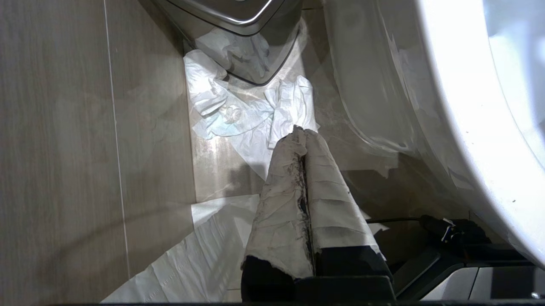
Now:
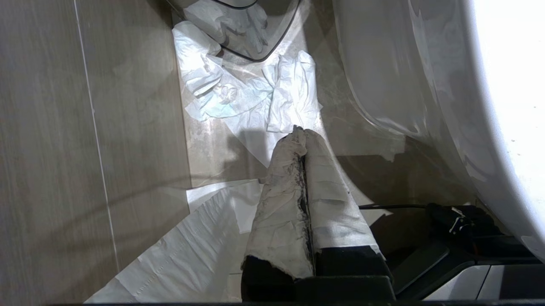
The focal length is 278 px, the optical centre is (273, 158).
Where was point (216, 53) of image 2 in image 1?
[222, 78]
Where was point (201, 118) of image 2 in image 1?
[207, 137]
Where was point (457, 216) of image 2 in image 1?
[448, 225]
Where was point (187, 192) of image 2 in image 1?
[192, 206]
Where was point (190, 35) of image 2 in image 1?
[199, 61]
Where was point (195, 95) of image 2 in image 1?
[202, 115]
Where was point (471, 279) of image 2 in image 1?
[462, 281]
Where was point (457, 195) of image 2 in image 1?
[451, 210]
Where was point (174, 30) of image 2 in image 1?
[185, 58]
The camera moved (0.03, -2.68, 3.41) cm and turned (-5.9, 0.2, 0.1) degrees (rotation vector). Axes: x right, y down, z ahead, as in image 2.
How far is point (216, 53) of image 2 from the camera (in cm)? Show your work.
Same point in image 1: (222, 78)
Lens distortion: small
With the camera's turn undone = (222, 78) rotated by (5.9, -0.2, -0.1) degrees = (219, 46)
Shift in y = 46 - 53 = -7 px, too small to triangulate
Depth by eye: about 53.6 cm
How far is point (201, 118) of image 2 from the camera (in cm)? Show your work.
Same point in image 1: (207, 137)
Lens distortion: small
With the camera's turn undone = (207, 137) rotated by (5.9, -0.2, -0.1) degrees = (205, 108)
Shift in y = 108 - 118 = -10 px
Pixels from centre = 108 - 158 = -50 px
Depth = (focal length * move down - pixels from centre * move ahead) / shift = (278 * (-2.68) - (-50) * 3.41) / (-10) = (-745.04 - (-170.5)) / (-10) = -574.54 / (-10) = 57.5 cm
